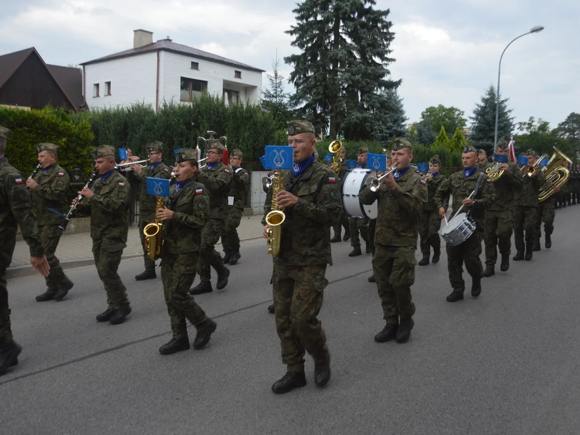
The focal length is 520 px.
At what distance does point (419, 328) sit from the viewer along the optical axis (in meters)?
5.81

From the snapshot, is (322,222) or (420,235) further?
(420,235)

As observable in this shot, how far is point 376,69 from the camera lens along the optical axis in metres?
28.7

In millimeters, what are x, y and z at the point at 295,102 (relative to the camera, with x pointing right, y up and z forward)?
(327, 6495, 29498)

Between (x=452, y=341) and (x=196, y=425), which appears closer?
(x=196, y=425)

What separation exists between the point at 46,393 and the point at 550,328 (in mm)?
5166

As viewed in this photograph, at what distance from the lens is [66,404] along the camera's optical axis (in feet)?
12.9

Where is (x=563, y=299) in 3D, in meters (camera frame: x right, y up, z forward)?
(3.81, -1.14, 7.22)

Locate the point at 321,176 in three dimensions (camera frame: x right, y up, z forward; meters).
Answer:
(0.24, 0.31, 4.00)

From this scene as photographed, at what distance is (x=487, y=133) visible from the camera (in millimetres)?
36800

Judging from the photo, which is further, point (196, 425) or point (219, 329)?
point (219, 329)

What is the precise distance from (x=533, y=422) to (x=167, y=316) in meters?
4.01

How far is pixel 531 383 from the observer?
436cm

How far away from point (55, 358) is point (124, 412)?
4.72 ft

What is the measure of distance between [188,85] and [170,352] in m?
32.1

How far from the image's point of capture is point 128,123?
17361mm

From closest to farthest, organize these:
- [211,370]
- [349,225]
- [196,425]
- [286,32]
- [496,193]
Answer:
[196,425] → [211,370] → [496,193] → [349,225] → [286,32]

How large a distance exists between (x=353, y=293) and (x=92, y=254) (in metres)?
5.09

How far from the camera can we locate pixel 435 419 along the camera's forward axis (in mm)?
3720

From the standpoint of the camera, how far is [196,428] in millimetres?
3574

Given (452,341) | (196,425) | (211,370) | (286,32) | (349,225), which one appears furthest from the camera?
(286,32)

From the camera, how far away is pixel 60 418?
3.70 meters

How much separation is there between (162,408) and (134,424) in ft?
0.91
